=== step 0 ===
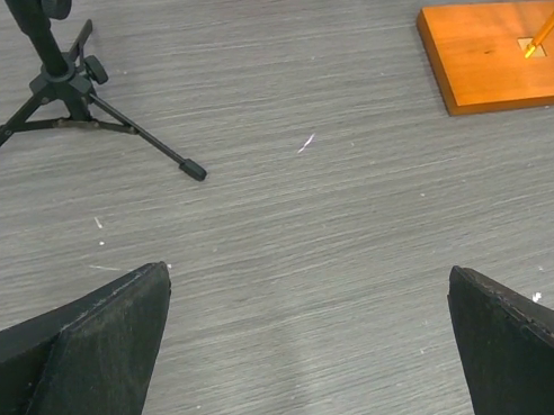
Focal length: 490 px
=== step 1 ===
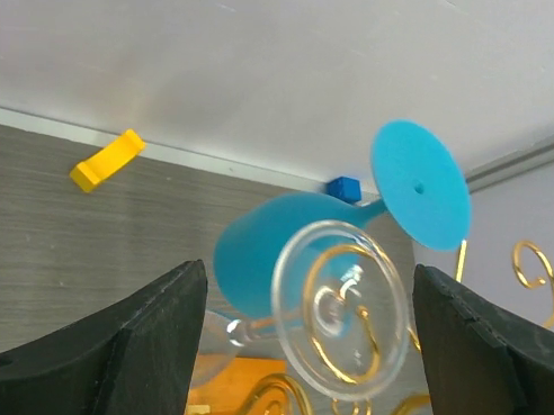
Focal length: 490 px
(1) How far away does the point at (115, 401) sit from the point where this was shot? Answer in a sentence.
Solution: The point at (115, 401) sits about 3 inches away.
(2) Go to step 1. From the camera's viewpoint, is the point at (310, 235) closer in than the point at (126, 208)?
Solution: Yes.
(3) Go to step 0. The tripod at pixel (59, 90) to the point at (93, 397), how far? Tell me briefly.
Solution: approx 12 inches
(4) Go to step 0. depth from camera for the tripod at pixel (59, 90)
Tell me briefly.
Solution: Maybe 14 inches.
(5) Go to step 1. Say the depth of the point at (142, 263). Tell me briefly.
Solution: Approximately 20 inches.
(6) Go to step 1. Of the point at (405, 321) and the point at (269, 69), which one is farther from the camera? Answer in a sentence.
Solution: The point at (269, 69) is the more distant one.
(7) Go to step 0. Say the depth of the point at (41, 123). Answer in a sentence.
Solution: It's about 16 inches away.
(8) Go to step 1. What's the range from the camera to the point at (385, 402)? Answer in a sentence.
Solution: It's about 26 inches away.
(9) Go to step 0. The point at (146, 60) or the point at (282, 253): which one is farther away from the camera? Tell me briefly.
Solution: Probably the point at (146, 60).
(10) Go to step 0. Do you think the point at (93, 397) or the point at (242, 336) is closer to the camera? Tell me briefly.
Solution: Should be the point at (93, 397).
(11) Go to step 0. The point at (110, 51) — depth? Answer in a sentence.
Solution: The point at (110, 51) sits about 18 inches away.
